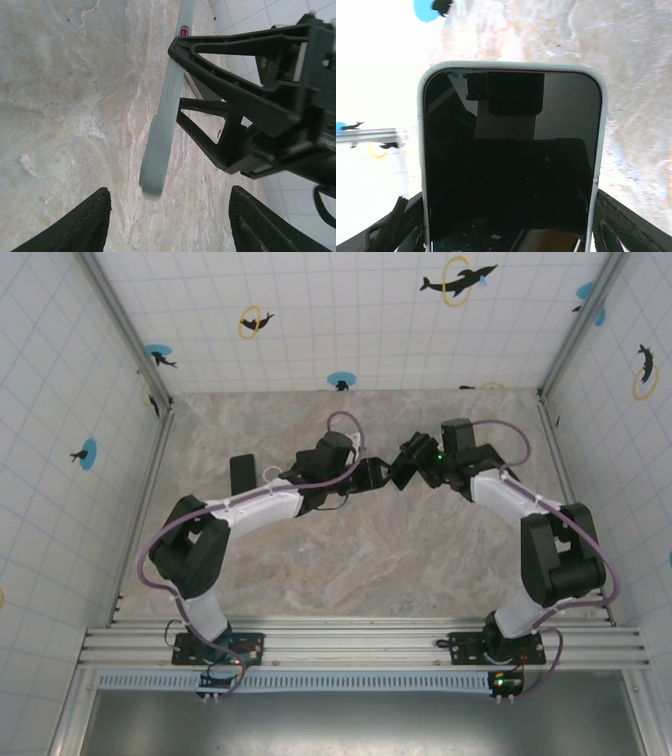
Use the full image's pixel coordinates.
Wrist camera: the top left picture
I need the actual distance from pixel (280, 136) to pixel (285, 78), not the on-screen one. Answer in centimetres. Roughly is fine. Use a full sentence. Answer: Going straight from pixel (280, 136) to pixel (285, 78) covers 4 cm.
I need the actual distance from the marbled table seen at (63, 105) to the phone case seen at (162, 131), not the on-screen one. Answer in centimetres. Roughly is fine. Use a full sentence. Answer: Going straight from the marbled table seen at (63, 105) to the phone case seen at (162, 131) covers 16 cm.
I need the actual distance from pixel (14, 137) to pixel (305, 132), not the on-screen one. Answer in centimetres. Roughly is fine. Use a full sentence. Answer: Going straight from pixel (14, 137) to pixel (305, 132) covers 22 cm.
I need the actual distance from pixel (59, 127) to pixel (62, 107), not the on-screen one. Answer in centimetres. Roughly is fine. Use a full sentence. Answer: Going straight from pixel (59, 127) to pixel (62, 107) covers 2 cm.
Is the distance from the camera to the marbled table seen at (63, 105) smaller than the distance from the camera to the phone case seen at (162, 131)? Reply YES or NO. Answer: NO.
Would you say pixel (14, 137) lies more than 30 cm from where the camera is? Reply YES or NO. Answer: NO.
